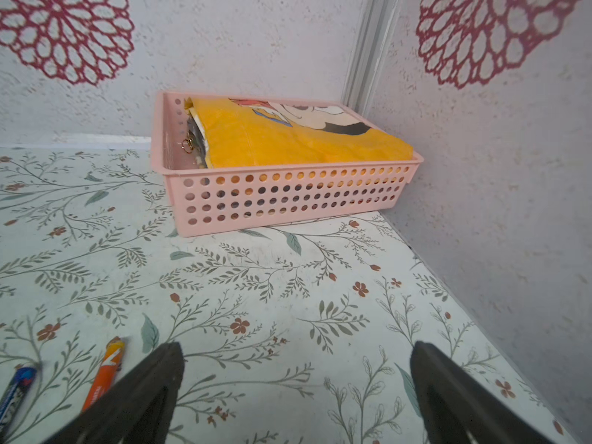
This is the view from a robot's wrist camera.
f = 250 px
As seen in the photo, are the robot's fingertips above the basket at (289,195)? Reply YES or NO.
NO
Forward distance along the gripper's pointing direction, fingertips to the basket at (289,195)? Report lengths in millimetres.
Approximately 211 mm
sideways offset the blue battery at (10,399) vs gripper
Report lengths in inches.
Left 6.7 in
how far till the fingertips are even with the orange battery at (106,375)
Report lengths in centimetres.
Approximately 3.9 cm
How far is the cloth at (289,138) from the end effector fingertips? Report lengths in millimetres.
Approximately 240 mm
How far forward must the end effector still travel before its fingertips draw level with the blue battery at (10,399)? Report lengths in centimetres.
Approximately 2.2 cm
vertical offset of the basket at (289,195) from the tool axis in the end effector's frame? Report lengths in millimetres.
Down 22 mm
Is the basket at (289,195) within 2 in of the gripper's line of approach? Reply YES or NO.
YES
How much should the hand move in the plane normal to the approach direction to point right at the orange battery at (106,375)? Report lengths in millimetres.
Left 127 mm, down 72 mm
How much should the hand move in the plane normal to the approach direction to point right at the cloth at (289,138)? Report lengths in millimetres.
Left 10 mm, up 35 mm
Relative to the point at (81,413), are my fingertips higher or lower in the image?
Higher
